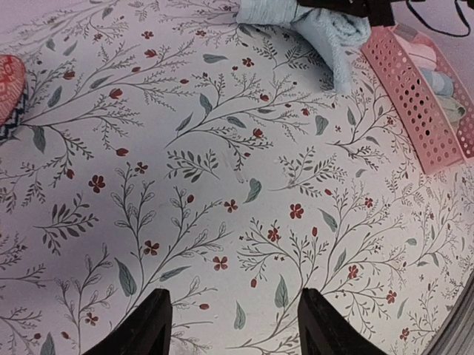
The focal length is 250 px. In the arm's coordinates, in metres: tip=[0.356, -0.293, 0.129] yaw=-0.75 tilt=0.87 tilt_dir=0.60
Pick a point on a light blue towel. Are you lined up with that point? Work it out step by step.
Light blue towel: at (329, 29)
Where the gripper would land if lowered vertically: (200, 286)
Error right in the image ≈ 0.123 m
Error up in the image ≈ 0.261 m
Image right, in the arm's axes = (cos(yaw), sin(yaw)) = (cos(-0.75), sin(-0.75)) = (0.732, -0.682)
Image up, in the arm's axes = (-sin(yaw), cos(yaw)) = (0.682, 0.732)
Move = error right × image right + error up × image up = 0.123 × (0.732, -0.682) + 0.261 × (0.682, 0.732) = (0.268, 0.107) m
New position = tip + move = (0.356, -0.293) + (0.268, 0.107) = (0.624, -0.186) m
Length of the move = √(0.268² + 0.107²) = 0.289 m
Lined up (within 0.02 m)? 0.289 ≥ 0.02, so no
